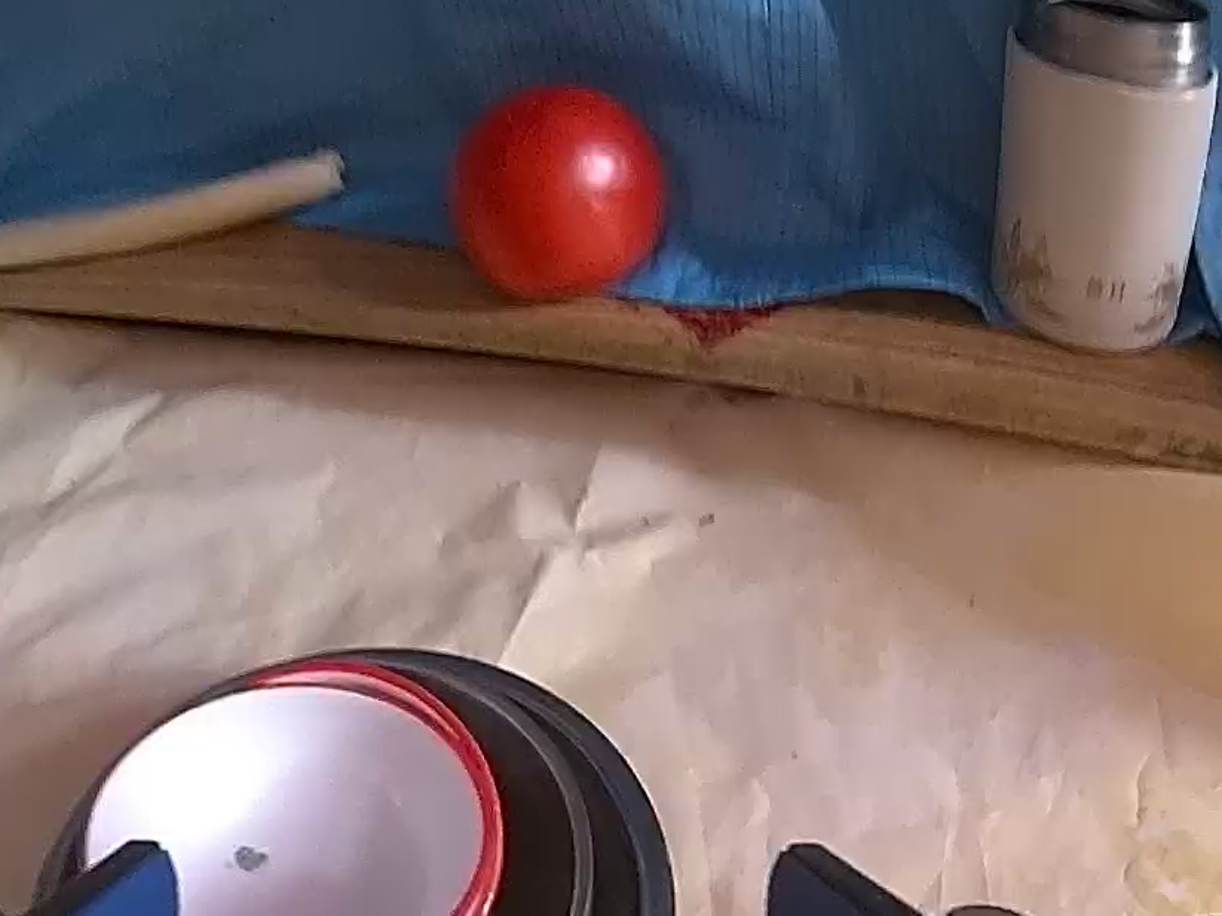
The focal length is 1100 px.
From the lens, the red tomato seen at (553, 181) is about 32.2 cm away.
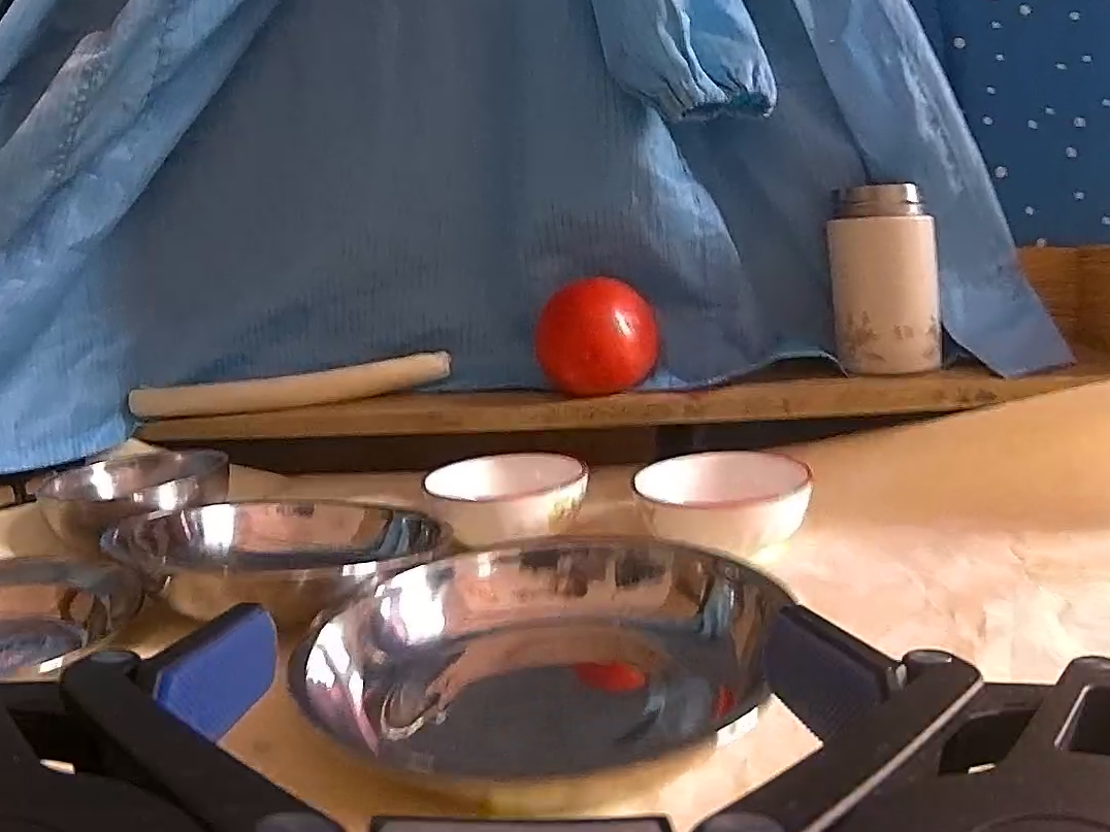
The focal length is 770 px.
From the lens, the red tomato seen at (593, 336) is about 42.2 cm away.
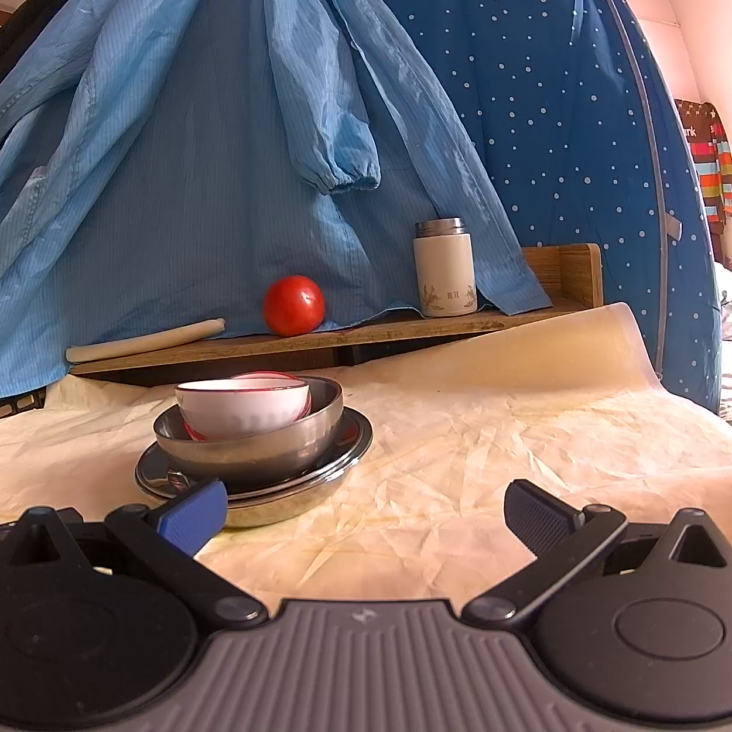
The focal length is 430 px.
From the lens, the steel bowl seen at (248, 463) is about 22.7 cm away.
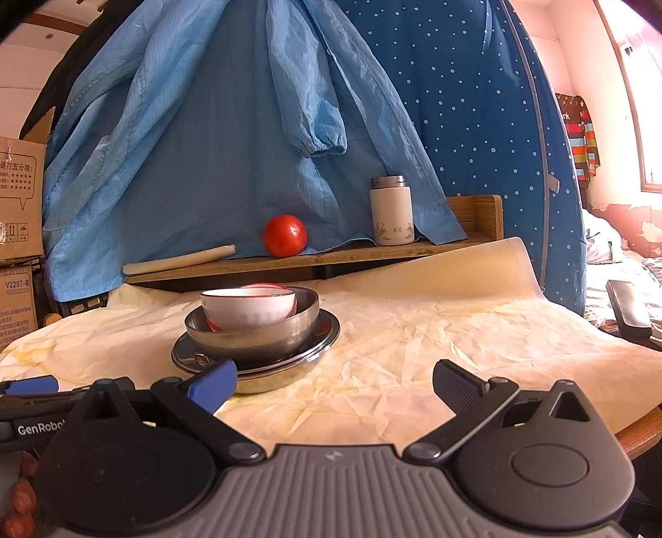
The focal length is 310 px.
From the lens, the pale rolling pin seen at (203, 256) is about 51.7 cm away.
